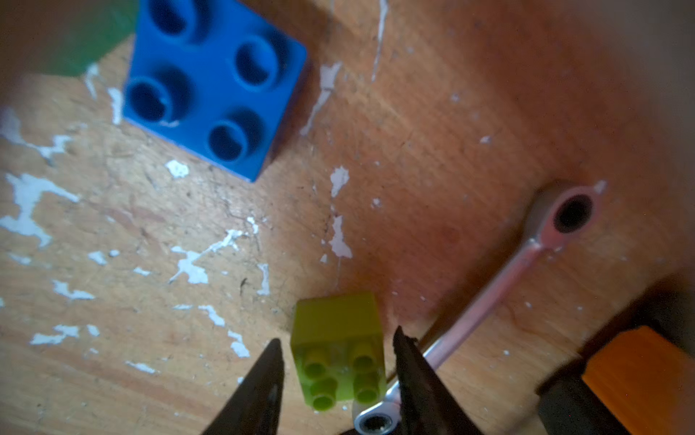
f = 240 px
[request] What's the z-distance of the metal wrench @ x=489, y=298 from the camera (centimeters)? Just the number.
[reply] 9.4
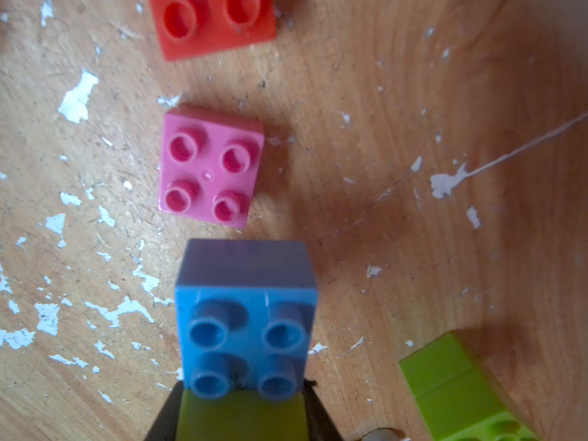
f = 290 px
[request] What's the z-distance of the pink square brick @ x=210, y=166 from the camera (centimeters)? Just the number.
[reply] 9.1
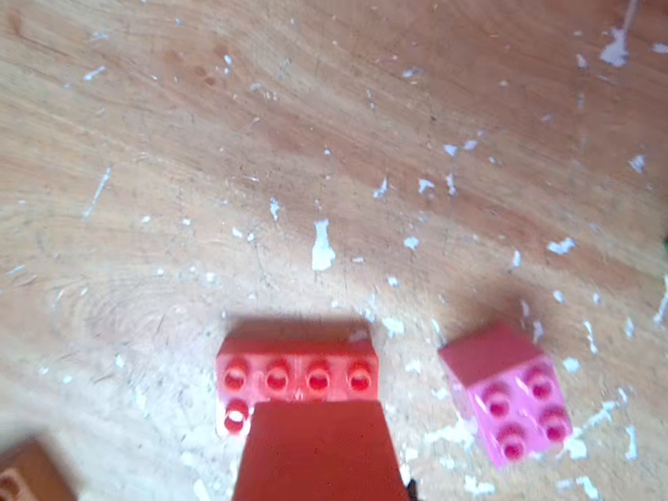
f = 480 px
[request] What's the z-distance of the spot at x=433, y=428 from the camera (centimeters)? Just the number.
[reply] 21.4
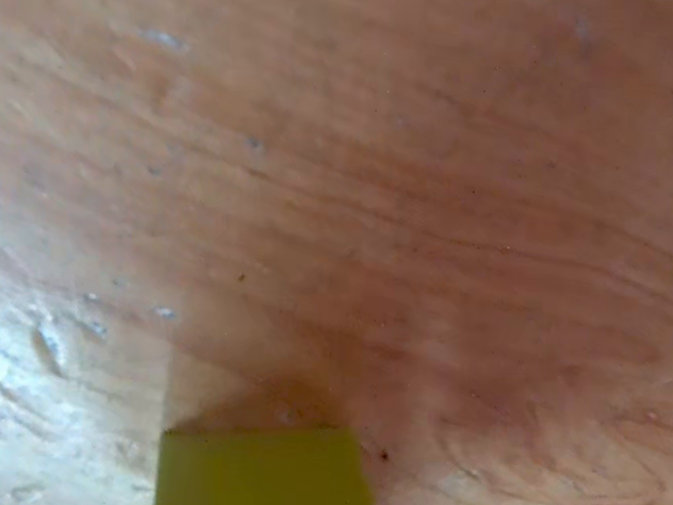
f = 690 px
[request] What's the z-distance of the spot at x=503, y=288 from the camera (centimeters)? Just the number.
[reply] 10.8
